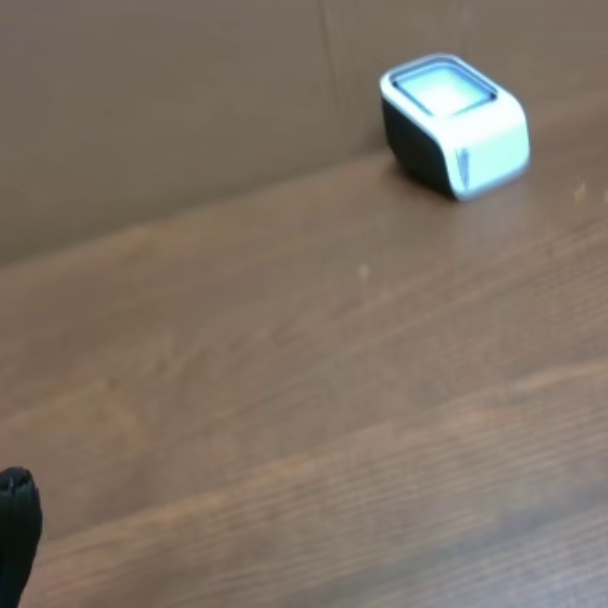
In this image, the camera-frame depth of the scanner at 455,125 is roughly 457 mm.
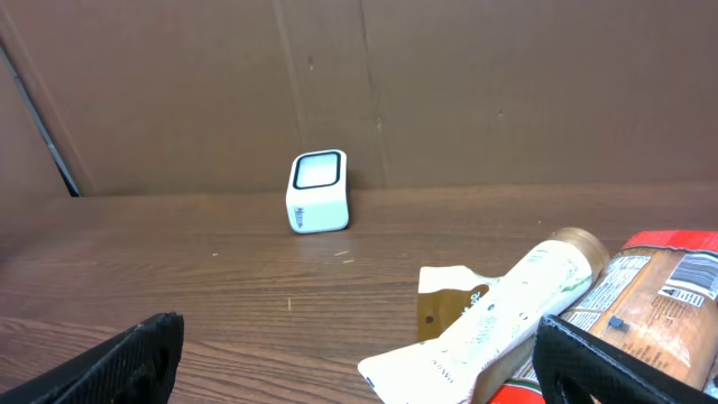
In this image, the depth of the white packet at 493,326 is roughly 240 mm.
